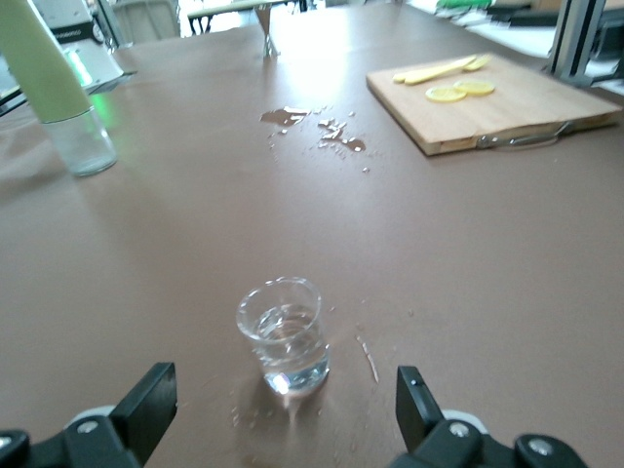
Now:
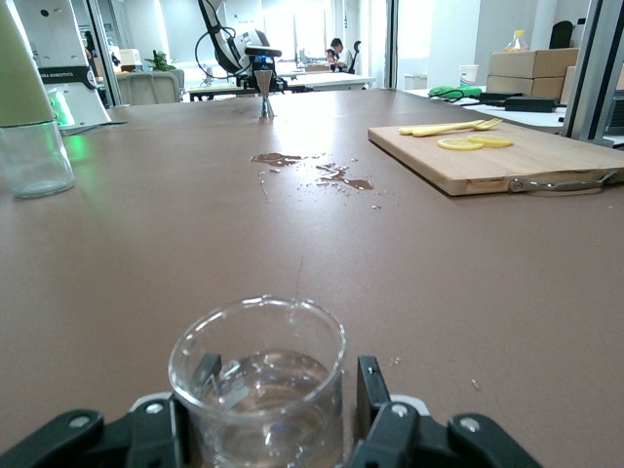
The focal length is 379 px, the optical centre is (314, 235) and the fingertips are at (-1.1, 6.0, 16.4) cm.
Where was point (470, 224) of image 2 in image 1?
[439, 187]
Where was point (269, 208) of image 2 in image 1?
[279, 176]
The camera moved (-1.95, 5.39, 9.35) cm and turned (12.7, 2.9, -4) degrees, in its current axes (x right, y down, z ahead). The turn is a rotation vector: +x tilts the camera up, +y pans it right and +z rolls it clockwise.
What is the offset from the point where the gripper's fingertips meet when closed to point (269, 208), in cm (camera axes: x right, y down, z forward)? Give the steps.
Match in image 1: (279, 176)
Lens distortion: small
With the camera's turn undone = (279, 176) rotated by (-12.7, -2.9, 4) degrees = (261, 257)
Shift in y = 257 - 208 = 49 px
Pixels from centre = 257 - 235 = 22 px
Depth = (focal length * move down - pixels from centre * move ahead) / shift = (379 * 5.39 - 22 * 9.35) / 49 = (2042.81 - 205.7) / 49 = 1837.11 / 49 = 37.5 cm
Right of the camera = (x - centre x) * depth / focal length = (269 - 314) * 37.5 / 379 = -4.5 cm
Down from the camera = (y - centre y) * depth / focal length = (208 - 235) * 37.5 / 379 = -2.7 cm
Offset = (right, down, depth) - fingertips = (-4.5, -2.7, 37.5) - (-1.1, 6.0, 16.4) = (-3.4, -8.7, 21.1) cm
Would closing now pinch that exact spot? no
